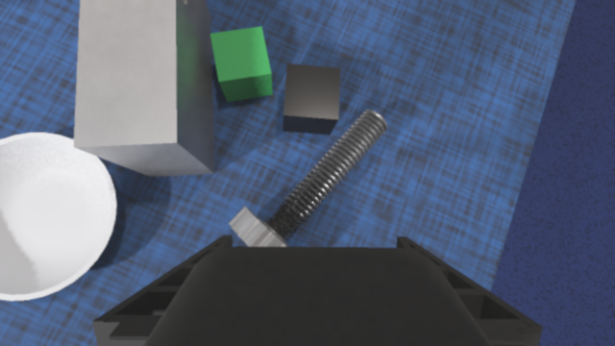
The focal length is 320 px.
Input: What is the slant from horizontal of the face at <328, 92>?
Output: ~0 degrees
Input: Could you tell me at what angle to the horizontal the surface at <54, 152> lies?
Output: ~52 degrees
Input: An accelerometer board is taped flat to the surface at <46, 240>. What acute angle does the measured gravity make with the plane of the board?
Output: ~90 degrees
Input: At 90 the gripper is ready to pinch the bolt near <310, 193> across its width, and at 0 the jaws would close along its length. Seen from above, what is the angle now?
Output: ~48 degrees
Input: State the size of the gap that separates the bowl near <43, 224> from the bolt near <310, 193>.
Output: ~0.065 m
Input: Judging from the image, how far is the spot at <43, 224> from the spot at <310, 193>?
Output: ~0.170 m
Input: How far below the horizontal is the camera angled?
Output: ~79 degrees
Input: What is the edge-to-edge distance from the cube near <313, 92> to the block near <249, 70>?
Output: ~0.009 m
